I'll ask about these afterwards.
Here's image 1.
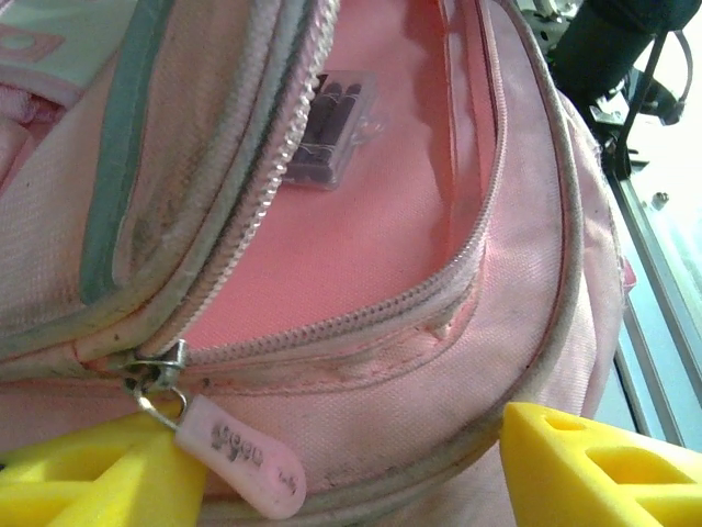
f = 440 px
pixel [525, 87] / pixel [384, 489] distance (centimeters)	12.7
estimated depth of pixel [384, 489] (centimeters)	8.9
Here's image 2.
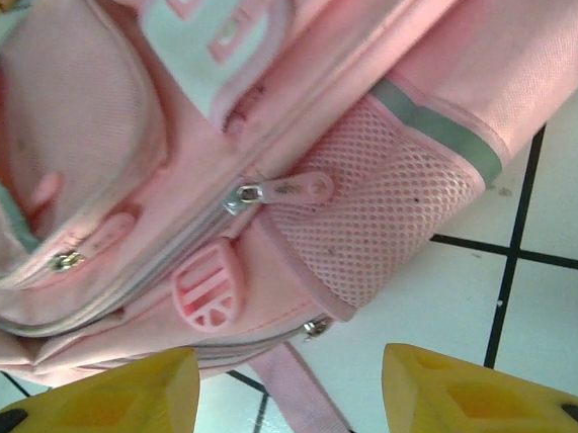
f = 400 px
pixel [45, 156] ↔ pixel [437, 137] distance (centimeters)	22.4
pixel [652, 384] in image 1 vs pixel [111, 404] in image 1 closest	pixel [111, 404] in image 1
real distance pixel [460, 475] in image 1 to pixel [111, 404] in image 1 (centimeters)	7.7
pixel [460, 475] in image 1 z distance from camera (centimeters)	9.7
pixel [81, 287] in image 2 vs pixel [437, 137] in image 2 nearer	pixel [437, 137] in image 2
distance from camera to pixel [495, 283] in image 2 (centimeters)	17.1
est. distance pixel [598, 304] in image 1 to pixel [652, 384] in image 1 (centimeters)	15.9
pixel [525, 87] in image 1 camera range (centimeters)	14.0
